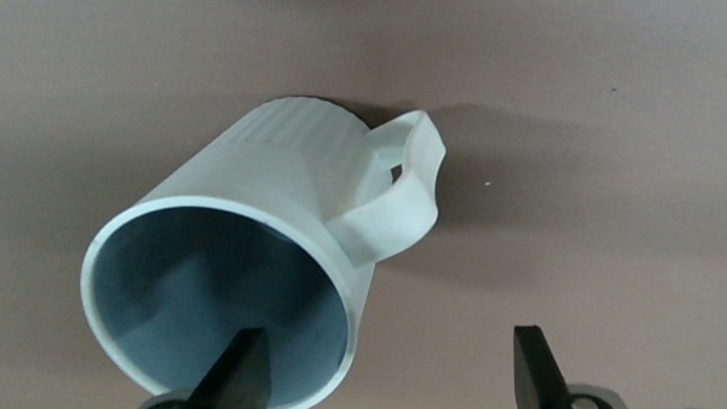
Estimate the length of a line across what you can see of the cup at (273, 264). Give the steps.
Physical size ≈ 13.4 cm
Opposite edges: (130, 376), (440, 136)
Apparent size = sqrt((440 - 130)^2 + (376 - 136)^2) = 392 px
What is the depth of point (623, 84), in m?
0.218
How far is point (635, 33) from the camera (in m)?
0.210
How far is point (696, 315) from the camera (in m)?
0.257
